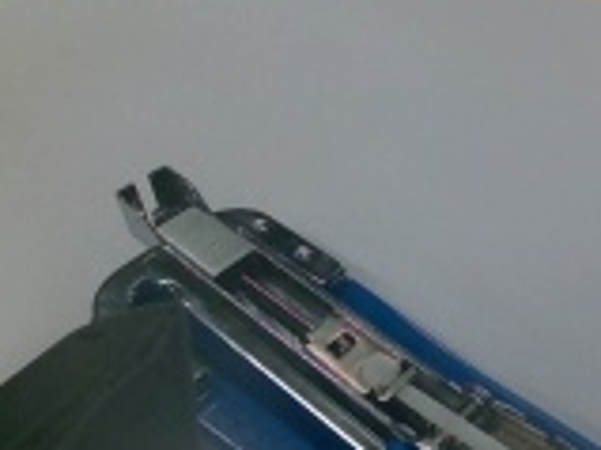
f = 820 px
Q1. Depth-wise, the point at (x=372, y=330) or the point at (x=1, y=368): which comes first?
A1. the point at (x=372, y=330)

Q2. Say the depth of the point at (x=213, y=130). I need it in millimeters. Roughly is fine.
A2. Roughly 300mm from the viewpoint.

Q3. From where this photo was taken, how far away is the point at (x=232, y=1)? I need it in millimeters. Roughly is fine.
A3. I'd estimate 370mm.

Q4. Estimate the camera's range to the point at (x=417, y=130). I need it in millimeters. Roughly is fine.
A4. Looks like 282mm.

Q5. what is distance of the point at (x=338, y=311) to the camera
I need it in millimeters. Roughly is fine.
A5. 184mm from the camera.

Q6. Distance from camera to the point at (x=523, y=334): does it exceed 100mm? Write 1 for yes and 0 for no.
A6. 1

Q7. Estimate the true distance between the point at (x=338, y=311) and the point at (x=372, y=330). I need it in millimeters. Roughly is fine.
A7. Somewhere around 10mm.

